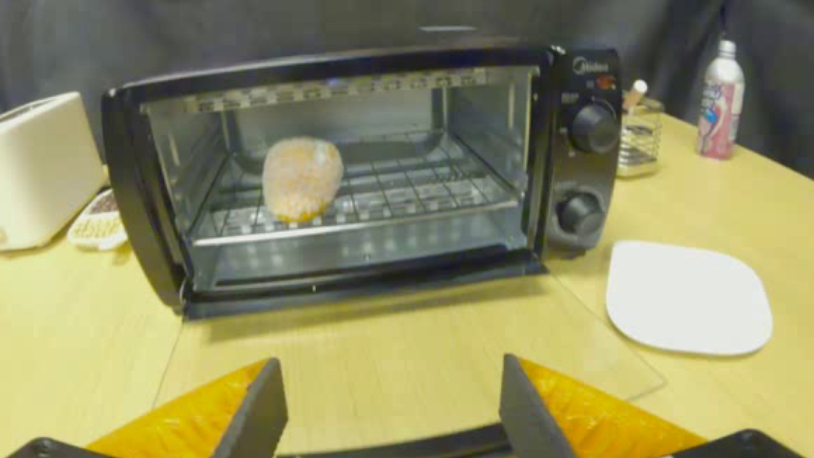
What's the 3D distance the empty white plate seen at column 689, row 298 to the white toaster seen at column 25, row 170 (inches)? My estimate is 26.6 inches.
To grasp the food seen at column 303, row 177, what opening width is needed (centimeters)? Probably around 5.7 centimeters.
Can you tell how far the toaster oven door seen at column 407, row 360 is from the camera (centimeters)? Maybe 28.6 centimeters.
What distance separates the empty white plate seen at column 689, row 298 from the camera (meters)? The camera is 0.302 meters from the empty white plate seen at column 689, row 298.
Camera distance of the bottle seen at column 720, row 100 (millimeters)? It's roughly 533 millimeters from the lens.
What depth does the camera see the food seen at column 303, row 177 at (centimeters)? Looks like 31.4 centimeters.
